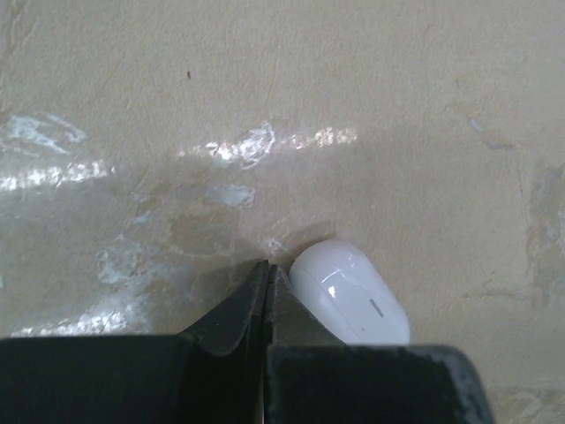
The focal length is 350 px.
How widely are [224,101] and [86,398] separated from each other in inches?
5.06

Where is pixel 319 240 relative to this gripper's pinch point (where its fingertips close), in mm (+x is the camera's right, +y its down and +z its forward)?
(22, -13, 9)

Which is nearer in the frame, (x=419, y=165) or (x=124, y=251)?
(x=124, y=251)

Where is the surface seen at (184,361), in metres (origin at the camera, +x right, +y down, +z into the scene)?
(-0.010, 0.015, 0.034)

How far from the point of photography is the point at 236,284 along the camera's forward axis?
0.150m

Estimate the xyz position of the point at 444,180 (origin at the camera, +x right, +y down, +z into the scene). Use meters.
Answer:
(0.078, -0.017, 0.171)

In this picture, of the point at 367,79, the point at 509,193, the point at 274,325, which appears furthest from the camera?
the point at 509,193

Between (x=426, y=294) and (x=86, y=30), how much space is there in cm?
18.8

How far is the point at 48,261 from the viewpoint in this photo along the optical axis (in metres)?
0.131

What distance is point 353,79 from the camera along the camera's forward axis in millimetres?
154

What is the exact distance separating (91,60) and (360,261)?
13.1 cm

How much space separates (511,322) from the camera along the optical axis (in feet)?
0.627

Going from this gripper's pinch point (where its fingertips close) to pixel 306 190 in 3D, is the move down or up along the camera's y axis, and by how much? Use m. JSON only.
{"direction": "up", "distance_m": 0.035}

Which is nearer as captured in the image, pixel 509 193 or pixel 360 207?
pixel 360 207

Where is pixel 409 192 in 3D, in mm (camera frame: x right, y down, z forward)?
(59, -11, 167)

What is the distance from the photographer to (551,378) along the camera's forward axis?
0.203 m

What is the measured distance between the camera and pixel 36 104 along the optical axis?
0.410 feet

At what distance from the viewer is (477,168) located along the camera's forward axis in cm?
17.5

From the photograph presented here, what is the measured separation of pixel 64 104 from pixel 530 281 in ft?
0.794

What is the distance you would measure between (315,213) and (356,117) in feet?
0.156

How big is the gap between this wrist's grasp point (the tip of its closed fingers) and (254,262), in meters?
0.008

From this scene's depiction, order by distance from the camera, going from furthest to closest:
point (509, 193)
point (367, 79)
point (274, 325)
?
point (509, 193) → point (367, 79) → point (274, 325)

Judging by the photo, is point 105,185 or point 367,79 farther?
point 367,79

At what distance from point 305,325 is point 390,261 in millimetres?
99

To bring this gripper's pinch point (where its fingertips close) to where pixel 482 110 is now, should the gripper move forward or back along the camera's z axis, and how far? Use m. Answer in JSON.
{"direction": "forward", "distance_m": 0.025}

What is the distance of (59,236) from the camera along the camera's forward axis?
13.1 centimetres

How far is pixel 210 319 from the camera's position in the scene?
0.276 ft
